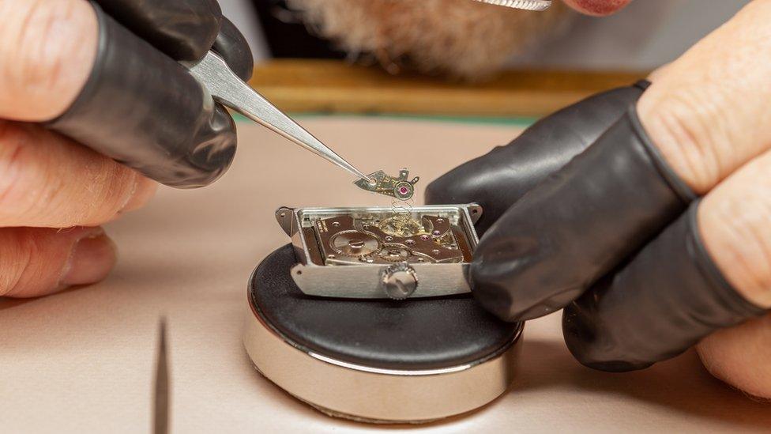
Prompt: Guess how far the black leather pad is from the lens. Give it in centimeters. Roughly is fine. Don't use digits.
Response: twenty-four centimetres

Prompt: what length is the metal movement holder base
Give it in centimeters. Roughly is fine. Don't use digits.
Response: five centimetres

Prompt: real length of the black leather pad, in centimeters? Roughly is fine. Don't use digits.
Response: five centimetres

